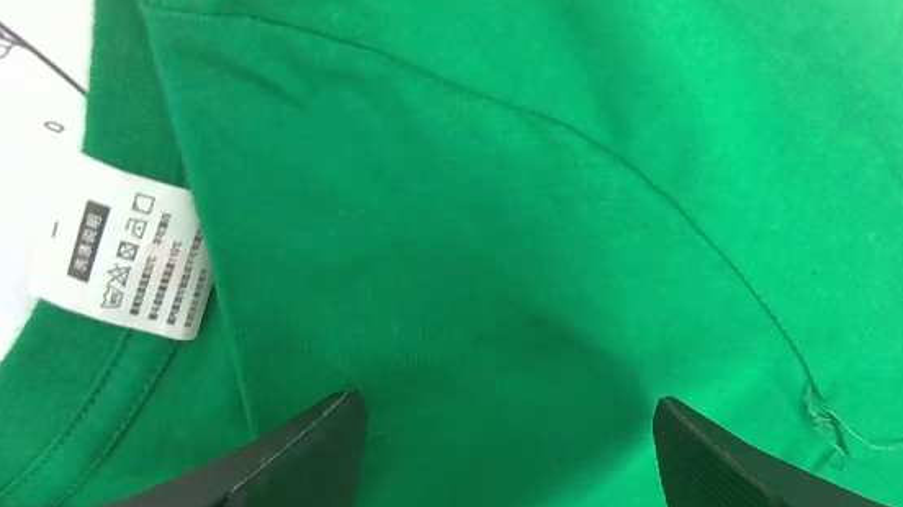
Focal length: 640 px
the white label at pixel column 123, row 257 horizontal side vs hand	Left
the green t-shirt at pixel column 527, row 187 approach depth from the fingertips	3 centimetres
